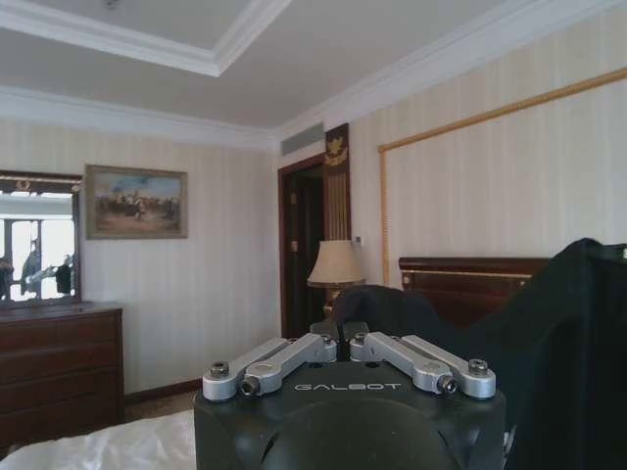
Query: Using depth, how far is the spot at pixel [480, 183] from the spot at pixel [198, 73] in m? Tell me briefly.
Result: distance from the spot at pixel [480, 183] to the spot at pixel [198, 73] is roughly 2.0 m
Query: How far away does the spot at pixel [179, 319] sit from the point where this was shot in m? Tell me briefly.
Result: Relative to the camera, the spot at pixel [179, 319] sits at a depth of 3.4 m.
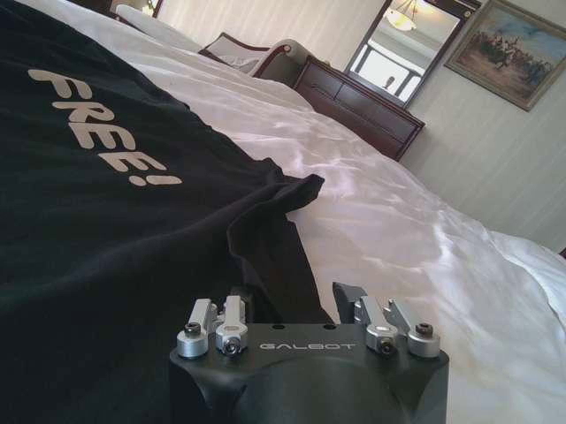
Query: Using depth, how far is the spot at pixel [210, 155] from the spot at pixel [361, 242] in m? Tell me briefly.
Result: distance from the spot at pixel [210, 155] to the spot at pixel [361, 242] is roughly 0.2 m
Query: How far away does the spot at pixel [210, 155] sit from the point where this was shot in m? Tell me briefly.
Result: Relative to the camera, the spot at pixel [210, 155] sits at a depth of 0.4 m.
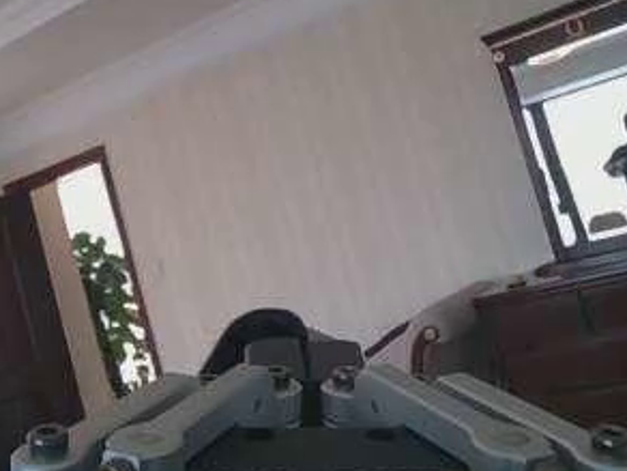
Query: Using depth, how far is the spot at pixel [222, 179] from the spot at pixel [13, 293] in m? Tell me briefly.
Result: distance from the spot at pixel [222, 179] to the spot at pixel [13, 293] is roughly 1.6 m
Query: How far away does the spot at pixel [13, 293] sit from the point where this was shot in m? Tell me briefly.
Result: Relative to the camera, the spot at pixel [13, 293] sits at a depth of 5.0 m.
